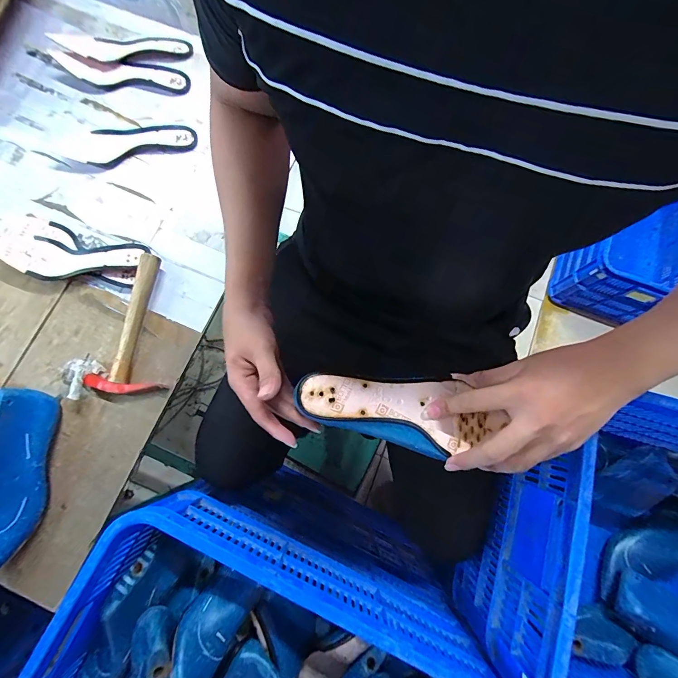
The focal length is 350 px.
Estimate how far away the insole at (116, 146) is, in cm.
66.2
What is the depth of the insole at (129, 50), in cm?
70.8
